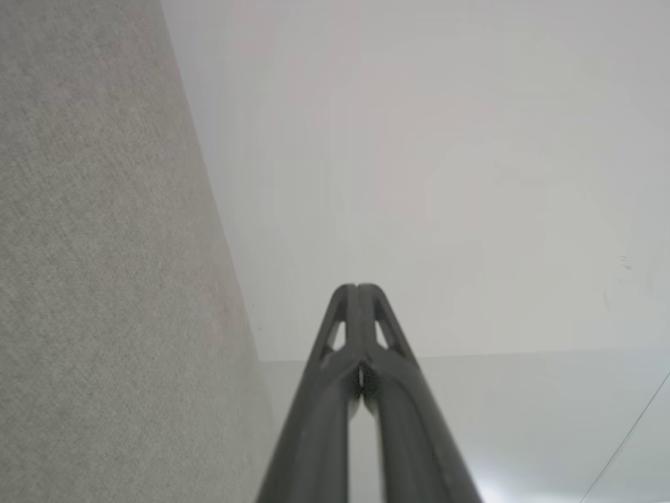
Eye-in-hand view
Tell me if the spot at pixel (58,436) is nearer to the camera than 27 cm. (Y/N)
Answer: Y
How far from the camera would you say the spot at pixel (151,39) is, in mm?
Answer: 276 mm
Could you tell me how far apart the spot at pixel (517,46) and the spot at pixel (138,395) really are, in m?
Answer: 0.400 m
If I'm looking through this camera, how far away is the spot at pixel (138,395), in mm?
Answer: 239 mm
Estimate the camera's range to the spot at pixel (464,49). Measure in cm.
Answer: 35.7 cm
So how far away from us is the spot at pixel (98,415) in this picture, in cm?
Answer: 20.8 cm
